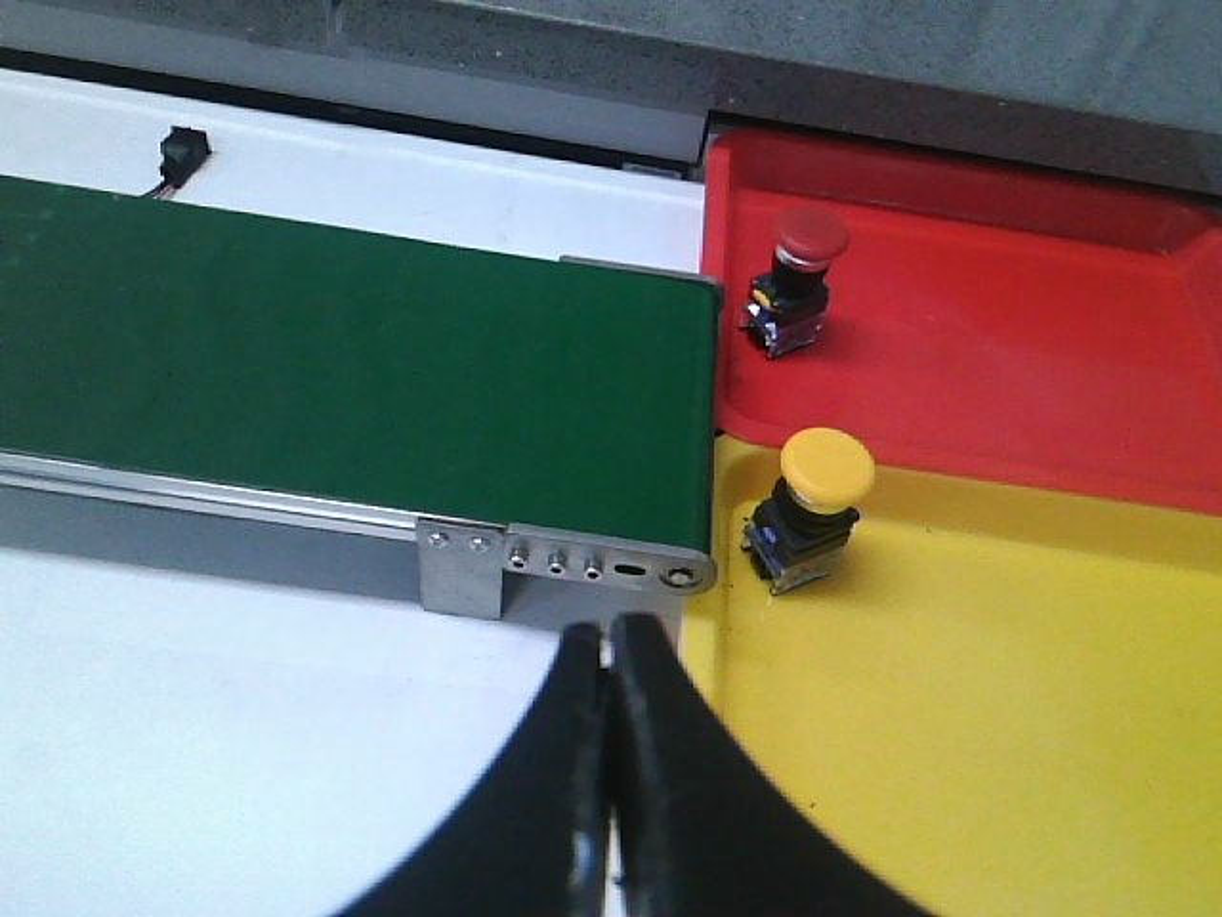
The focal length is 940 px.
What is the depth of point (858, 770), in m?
0.374
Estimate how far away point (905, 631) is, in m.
0.416
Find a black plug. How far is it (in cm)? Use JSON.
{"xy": [184, 151], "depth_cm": 55.3}
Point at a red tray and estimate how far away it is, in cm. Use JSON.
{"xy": [1024, 329], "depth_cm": 54.8}
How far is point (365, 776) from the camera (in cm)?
35.5
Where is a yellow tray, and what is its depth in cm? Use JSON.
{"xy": [986, 705], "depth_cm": 39.7}
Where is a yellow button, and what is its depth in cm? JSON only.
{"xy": [825, 463], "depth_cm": 37.4}
